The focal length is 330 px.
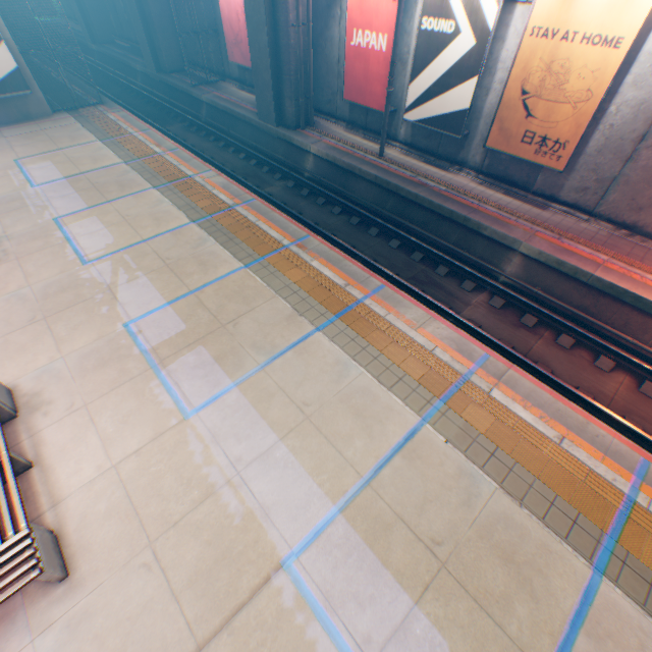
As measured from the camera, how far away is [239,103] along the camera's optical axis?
61.3 ft

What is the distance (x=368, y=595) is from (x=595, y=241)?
37.2 feet

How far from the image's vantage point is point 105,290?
27.2 ft

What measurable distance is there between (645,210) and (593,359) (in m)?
4.96

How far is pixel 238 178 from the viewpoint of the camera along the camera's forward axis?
14.5 metres

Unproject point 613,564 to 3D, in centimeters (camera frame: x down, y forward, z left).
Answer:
(344, 469, -414)

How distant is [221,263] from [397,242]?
6208 mm

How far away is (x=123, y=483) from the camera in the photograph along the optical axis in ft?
17.4

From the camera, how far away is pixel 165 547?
4.75 meters

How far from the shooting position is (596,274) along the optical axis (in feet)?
29.4

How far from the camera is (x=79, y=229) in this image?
1009 cm

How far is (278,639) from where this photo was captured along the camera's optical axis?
4.13m

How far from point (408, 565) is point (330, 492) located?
1.45m

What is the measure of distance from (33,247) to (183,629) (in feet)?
34.6

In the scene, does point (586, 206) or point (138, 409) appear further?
point (586, 206)

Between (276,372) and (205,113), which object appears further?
(205,113)

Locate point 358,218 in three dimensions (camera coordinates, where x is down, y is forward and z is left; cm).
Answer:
(-419, 1272, -125)

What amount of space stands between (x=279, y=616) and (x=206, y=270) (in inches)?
296

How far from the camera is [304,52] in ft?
46.2

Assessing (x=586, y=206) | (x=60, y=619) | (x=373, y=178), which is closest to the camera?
(x=60, y=619)

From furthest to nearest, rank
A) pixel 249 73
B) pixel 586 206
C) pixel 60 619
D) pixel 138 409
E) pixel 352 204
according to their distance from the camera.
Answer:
1. pixel 249 73
2. pixel 352 204
3. pixel 586 206
4. pixel 138 409
5. pixel 60 619

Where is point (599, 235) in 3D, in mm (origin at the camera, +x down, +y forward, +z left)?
(-2817, 10188, -8548)
